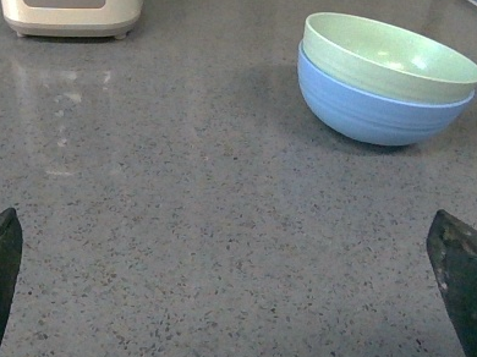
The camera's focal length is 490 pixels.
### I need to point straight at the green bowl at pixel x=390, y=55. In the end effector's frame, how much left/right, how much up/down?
right by 18.5 centimetres and down by 9.5 centimetres

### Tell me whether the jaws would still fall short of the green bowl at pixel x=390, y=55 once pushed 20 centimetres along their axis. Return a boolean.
true

